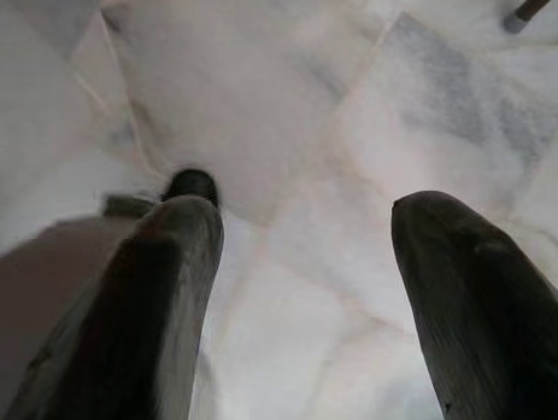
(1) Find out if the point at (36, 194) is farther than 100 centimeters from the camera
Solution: no
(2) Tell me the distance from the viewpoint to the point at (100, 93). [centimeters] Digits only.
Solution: 61.8
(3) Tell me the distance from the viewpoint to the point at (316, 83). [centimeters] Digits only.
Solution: 62.9
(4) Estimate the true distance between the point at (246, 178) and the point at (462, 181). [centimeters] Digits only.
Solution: 29.4
